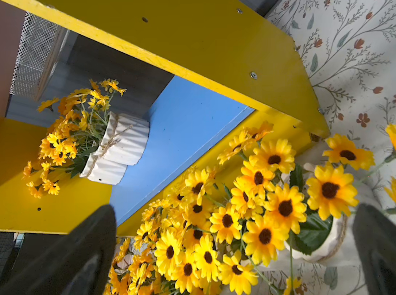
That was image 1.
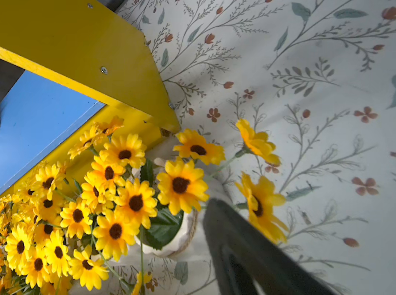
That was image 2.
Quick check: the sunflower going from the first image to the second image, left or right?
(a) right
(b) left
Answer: (b) left
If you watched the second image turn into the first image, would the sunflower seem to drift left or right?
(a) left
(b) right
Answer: (b) right
